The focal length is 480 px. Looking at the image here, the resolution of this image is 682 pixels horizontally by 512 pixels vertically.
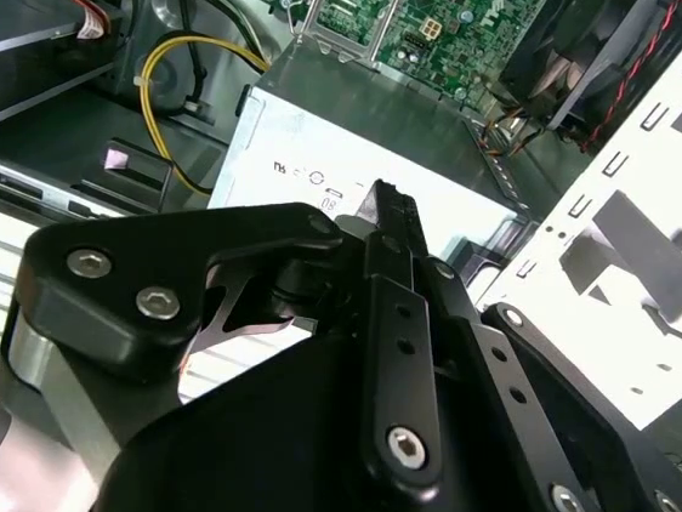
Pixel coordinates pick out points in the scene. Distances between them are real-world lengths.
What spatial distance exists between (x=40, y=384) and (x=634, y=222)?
14.87 inches

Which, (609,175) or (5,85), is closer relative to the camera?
(609,175)

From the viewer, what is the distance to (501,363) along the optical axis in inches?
3.44

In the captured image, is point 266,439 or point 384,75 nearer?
point 266,439

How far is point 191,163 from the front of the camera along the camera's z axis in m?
0.321

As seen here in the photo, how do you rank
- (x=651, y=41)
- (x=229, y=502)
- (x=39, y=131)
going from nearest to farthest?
(x=229, y=502) < (x=651, y=41) < (x=39, y=131)

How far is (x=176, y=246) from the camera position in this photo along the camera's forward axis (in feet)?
0.288

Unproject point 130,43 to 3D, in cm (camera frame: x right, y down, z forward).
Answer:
(-14.5, -14.7, 32.8)

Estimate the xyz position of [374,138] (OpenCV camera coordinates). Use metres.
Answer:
(0.015, -0.053, 0.214)

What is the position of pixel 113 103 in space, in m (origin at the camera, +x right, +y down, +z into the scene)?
(-0.159, -0.107, 0.335)

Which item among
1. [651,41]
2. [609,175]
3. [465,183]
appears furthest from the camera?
[465,183]

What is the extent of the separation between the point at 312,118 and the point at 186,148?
0.163 m

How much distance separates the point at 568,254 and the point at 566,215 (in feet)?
0.752

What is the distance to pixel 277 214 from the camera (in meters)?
0.110

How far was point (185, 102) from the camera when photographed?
13.88 inches

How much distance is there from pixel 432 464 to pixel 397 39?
0.999ft

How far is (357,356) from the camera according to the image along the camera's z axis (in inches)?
3.25

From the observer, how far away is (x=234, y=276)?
3.86 inches

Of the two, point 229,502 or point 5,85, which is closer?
point 229,502

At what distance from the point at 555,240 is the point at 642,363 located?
365 mm

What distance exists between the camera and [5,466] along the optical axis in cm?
39.2

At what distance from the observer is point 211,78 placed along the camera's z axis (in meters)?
0.343

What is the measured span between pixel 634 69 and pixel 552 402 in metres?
0.147
